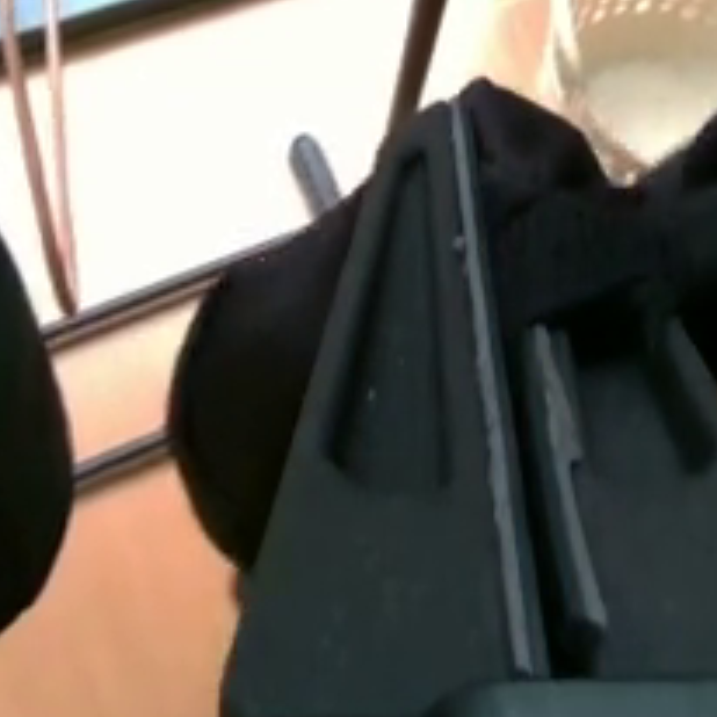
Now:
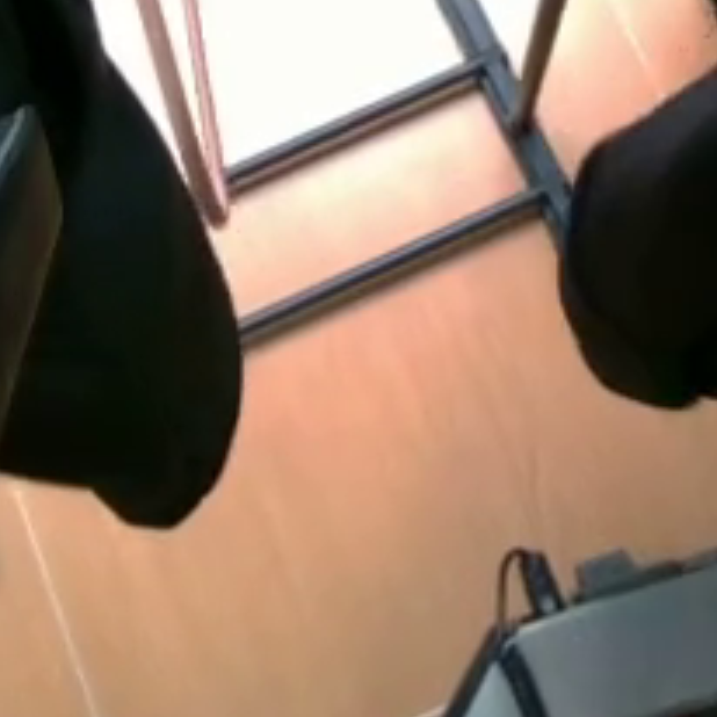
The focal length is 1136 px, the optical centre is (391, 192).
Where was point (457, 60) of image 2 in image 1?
[305, 222]
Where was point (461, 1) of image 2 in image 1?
[313, 167]
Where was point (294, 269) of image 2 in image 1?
[138, 414]
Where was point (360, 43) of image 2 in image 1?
[216, 199]
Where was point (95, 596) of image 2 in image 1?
out of view
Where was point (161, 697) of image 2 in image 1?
out of view
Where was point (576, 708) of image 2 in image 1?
out of view
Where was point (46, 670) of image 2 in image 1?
out of view
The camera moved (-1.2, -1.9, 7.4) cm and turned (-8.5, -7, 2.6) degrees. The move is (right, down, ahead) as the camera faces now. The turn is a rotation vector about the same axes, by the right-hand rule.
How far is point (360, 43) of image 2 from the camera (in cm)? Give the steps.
Same point in image 1: (216, 199)
Lens distortion: small
Corrected for the turn = (216, 199) rotated by (8.5, 7, -2.6) degrees = (352, 35)
Shift in x = 352 - 360 = -8 px, too small to triangulate
Estimated depth ≈ 134.3 cm
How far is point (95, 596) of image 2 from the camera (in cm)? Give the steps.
Same point in image 1: out of view, so can't triangulate
Estimated depth ≈ 117.4 cm
